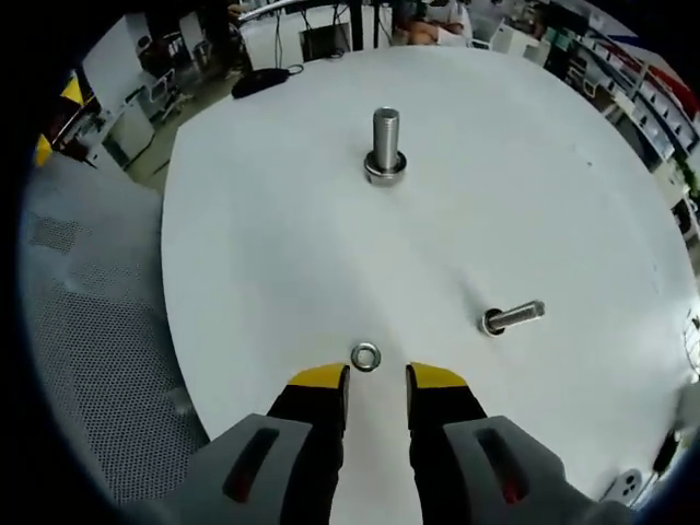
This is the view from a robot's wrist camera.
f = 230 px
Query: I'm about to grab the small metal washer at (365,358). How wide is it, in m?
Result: 0.020m wide.
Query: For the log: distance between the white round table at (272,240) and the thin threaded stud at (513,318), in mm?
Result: approx 177mm
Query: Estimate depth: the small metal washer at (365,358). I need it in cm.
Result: Approximately 14.0cm.
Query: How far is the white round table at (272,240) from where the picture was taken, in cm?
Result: Estimated at 17.4cm.
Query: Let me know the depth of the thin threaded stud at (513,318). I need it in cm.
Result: It's about 10.9cm away.
